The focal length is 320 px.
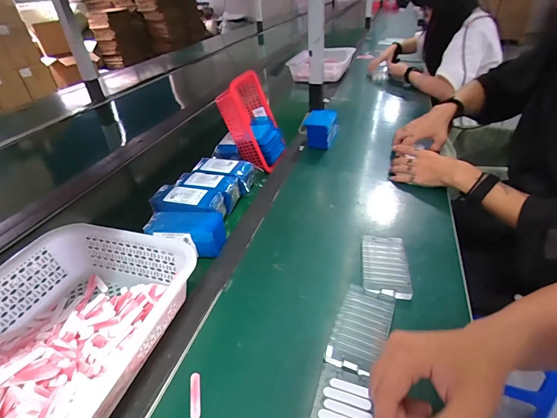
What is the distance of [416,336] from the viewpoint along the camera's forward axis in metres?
0.29

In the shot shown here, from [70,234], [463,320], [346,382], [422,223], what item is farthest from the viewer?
[422,223]

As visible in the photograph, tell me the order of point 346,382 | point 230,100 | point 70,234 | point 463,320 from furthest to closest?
point 230,100
point 70,234
point 463,320
point 346,382

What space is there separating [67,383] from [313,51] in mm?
1073

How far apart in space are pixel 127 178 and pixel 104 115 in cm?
32.9

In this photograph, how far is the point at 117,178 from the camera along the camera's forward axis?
1.62m

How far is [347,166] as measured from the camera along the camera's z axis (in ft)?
2.64

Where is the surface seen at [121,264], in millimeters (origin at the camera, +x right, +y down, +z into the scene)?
(-251, 88, 519)

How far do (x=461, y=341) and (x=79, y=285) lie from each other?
0.54 m

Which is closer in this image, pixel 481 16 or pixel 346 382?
pixel 346 382

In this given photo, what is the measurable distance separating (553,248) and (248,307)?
0.50m

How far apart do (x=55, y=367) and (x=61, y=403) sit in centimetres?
3.9

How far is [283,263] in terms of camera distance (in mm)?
541

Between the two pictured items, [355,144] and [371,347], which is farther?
[355,144]

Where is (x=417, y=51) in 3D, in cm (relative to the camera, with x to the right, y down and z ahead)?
(69.9, -79.5, 163.6)

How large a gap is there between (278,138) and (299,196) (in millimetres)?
224

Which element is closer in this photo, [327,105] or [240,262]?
[240,262]

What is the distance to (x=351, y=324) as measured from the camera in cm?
42.8

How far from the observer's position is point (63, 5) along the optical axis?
1181 millimetres

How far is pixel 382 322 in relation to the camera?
1.404 ft

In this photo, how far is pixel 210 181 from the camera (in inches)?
26.14

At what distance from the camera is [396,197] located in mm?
694

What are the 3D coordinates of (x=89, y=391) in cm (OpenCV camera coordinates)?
(-19.8, 19.1, 34.0)
